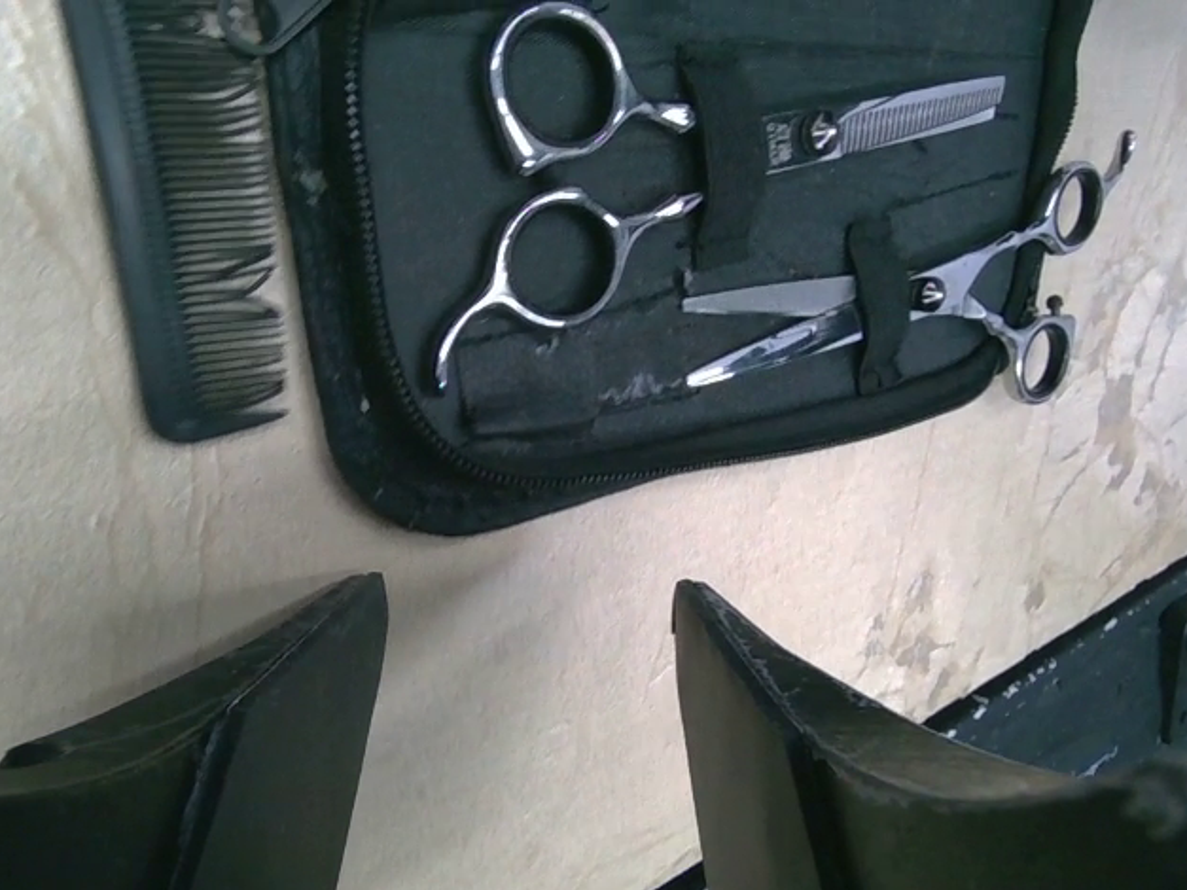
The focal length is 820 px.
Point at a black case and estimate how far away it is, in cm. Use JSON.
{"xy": [565, 417], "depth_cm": 15.8}
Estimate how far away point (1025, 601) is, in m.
0.29
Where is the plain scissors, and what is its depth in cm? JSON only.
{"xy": [820, 298], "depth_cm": 18.6}
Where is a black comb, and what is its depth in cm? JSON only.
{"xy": [169, 84], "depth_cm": 11.5}
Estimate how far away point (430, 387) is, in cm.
14.2
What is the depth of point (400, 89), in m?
0.13
